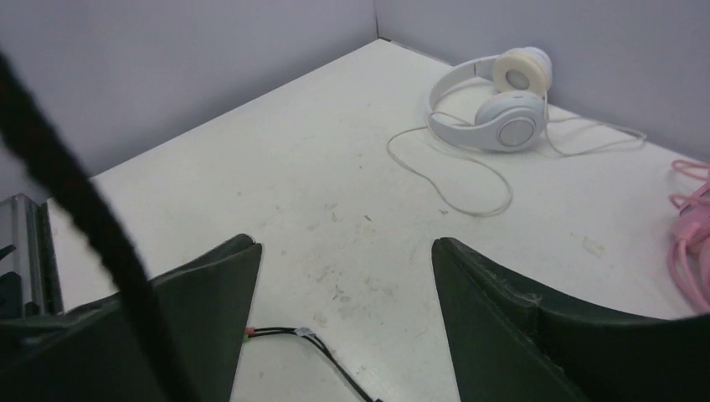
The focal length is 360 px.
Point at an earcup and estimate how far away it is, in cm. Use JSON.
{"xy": [523, 64], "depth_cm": 53.2}
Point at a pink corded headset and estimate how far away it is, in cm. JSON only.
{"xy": [691, 226], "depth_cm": 32.0}
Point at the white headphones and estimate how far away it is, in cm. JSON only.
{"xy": [511, 119], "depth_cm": 45.6}
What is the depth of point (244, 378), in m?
0.34
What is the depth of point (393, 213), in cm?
45.3
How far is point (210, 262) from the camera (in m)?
0.11
